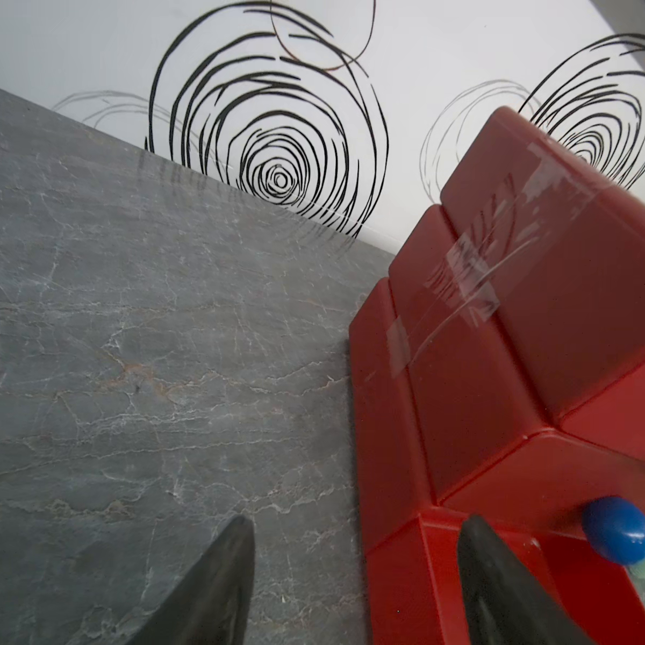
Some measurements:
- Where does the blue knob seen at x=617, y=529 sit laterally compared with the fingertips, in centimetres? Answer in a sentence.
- The TCP must translate sideways to align with the blue knob seen at x=617, y=529, by 13.3 cm right.
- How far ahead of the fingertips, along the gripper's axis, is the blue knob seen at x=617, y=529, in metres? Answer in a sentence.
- Looking down the gripper's axis, the fingertips are behind the blue knob seen at x=617, y=529 by 0.056 m.
